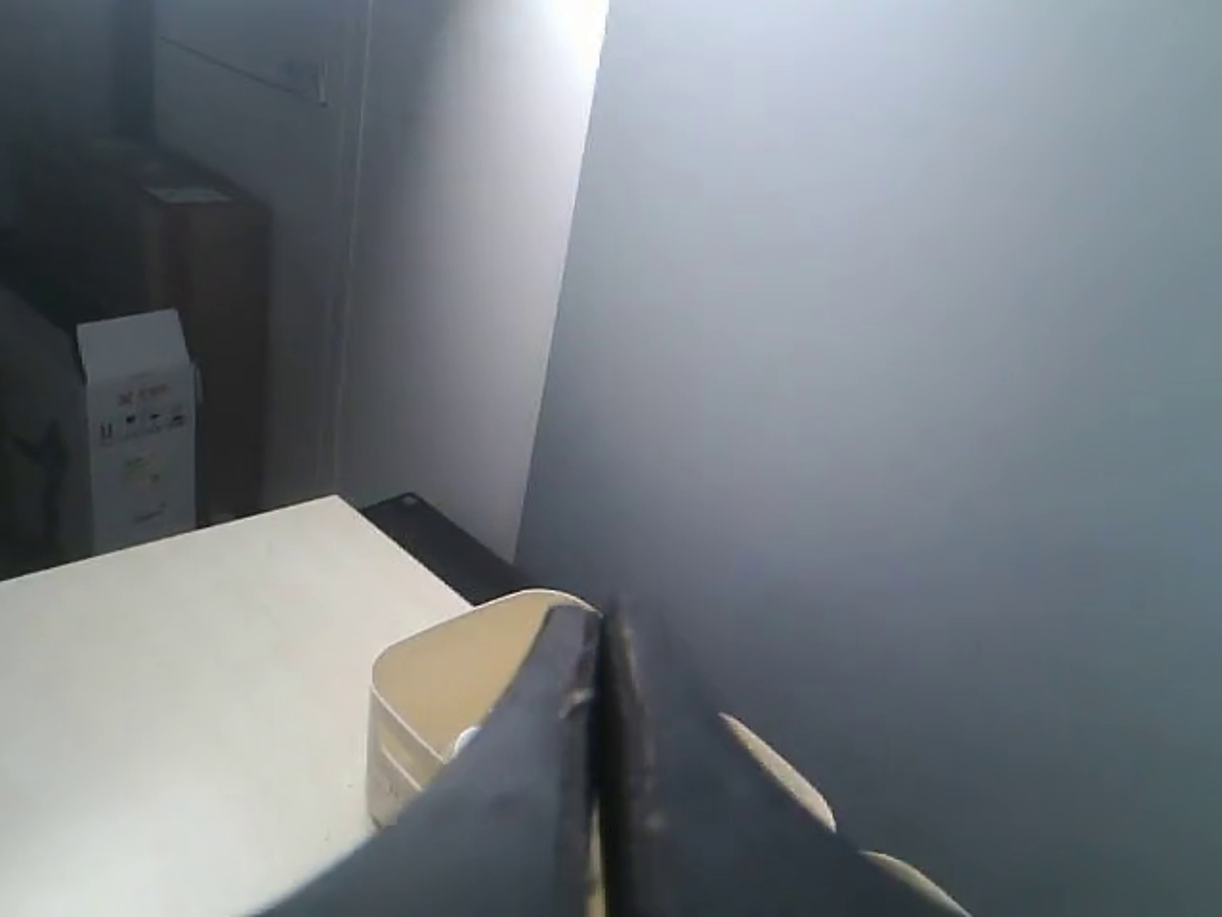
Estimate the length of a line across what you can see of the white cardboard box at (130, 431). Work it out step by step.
Real size: about 21.9 cm
Edges: (87, 434), (196, 427)
Size in the image = sqrt((196 - 87)^2 + (434 - 427)^2) = 109 px
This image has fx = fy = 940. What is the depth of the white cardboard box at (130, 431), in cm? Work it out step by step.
Distance = focal length * real size / size in the image = 940 * 21.9 / 109 = 188.9 cm
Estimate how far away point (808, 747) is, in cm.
123.4
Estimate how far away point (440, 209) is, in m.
1.574
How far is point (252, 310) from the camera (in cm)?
211.8
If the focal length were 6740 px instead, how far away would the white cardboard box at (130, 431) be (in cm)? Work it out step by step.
Distance = focal length * real size / size in the image = 6740 * 21.9 / 109 = 1354.2 cm
